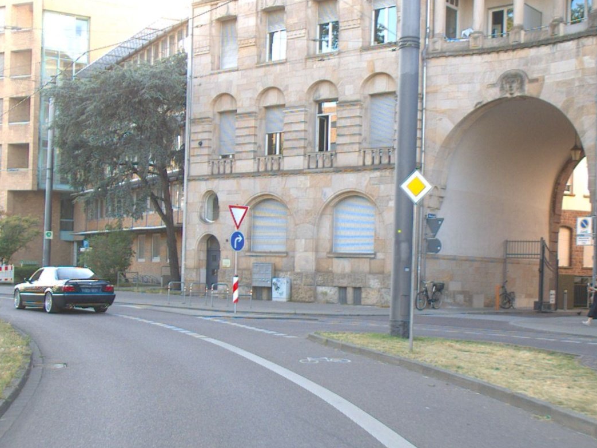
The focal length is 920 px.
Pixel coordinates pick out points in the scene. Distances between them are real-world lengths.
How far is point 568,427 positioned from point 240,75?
3582cm

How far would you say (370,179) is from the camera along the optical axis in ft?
125

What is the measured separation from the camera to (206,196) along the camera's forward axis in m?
44.5

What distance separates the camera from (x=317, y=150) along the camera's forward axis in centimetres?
4091

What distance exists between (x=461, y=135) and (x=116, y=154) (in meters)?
18.0

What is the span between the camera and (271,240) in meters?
42.2

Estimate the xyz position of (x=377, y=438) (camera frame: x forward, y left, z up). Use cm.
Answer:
(819, -70, -183)

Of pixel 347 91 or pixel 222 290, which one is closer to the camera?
pixel 347 91

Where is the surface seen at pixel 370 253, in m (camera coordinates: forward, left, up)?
(38.21, -3.01, -1.18)

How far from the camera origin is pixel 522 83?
34718mm

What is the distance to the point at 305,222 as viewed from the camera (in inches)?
1587

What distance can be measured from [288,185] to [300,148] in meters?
1.64

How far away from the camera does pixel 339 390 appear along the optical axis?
447 inches

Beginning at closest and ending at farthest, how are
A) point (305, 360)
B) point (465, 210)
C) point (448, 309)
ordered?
1. point (305, 360)
2. point (448, 309)
3. point (465, 210)

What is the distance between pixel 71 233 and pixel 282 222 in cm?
4225

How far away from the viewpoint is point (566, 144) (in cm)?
4374

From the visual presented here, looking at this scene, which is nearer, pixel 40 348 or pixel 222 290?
pixel 40 348

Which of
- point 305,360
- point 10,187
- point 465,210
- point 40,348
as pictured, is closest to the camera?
point 305,360

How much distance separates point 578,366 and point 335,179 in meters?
24.5

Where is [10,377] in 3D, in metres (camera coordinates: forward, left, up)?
(11.70, 3.66, -1.85)

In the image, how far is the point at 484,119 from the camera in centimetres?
3773

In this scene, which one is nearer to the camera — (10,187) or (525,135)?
(525,135)

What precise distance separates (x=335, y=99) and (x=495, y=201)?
27.5 ft
